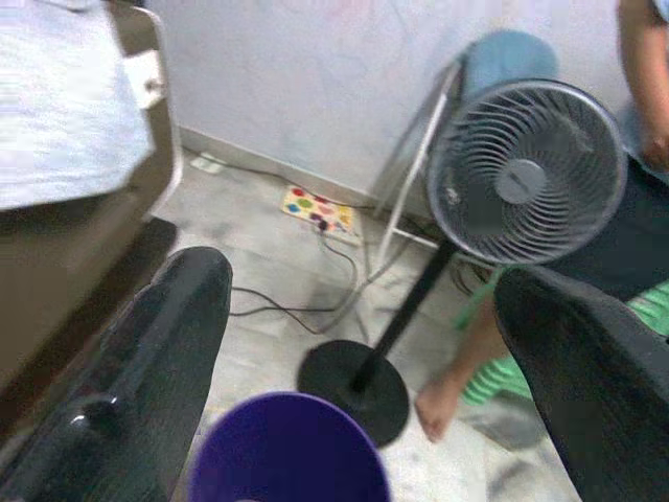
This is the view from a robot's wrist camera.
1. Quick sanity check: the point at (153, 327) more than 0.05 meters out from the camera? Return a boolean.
true
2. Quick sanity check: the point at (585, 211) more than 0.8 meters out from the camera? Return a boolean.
false
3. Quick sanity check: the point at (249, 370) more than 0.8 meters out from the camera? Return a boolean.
true
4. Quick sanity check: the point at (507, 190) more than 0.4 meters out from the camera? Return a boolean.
true
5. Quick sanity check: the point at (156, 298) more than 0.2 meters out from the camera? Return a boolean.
false
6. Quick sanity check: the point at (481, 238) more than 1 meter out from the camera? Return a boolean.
false
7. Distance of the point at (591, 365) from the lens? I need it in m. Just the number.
0.069
